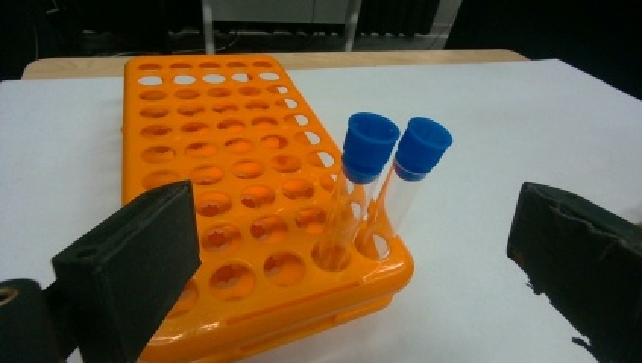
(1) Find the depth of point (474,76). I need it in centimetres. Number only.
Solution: 48.0
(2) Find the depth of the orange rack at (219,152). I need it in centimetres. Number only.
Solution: 19.5
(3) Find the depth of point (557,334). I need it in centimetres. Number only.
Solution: 19.3
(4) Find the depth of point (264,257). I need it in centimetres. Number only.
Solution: 14.7
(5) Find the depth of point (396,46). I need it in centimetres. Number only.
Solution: 236.0
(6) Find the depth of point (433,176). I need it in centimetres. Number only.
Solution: 28.9
